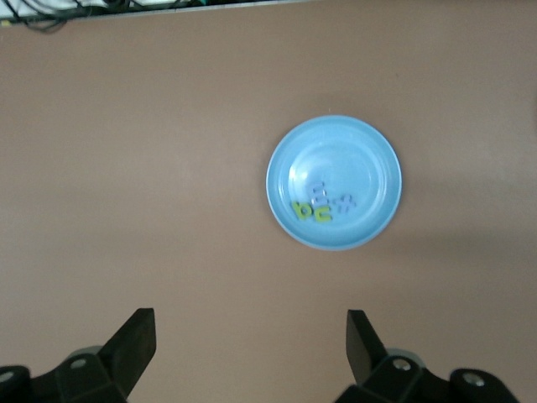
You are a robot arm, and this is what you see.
The blue plate at pixel (334, 182) has a width of 20.1 cm.
From the lens, the blue plate at pixel (334, 182) is about 50.7 cm away.
